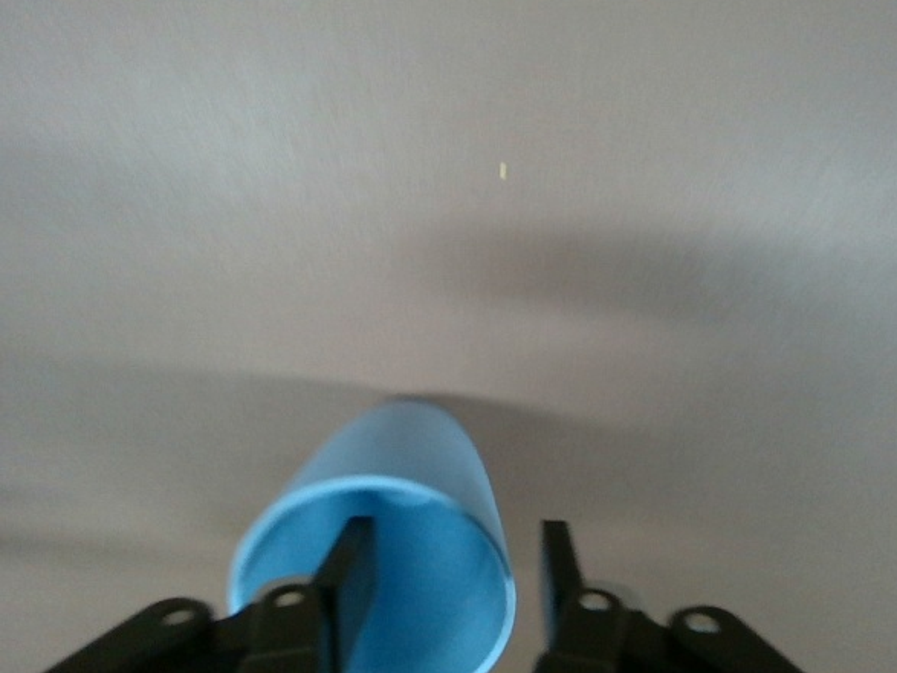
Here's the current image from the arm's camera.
Find the cup and give the pixel. If it isn't there, say 'unknown'. -> [402, 568]
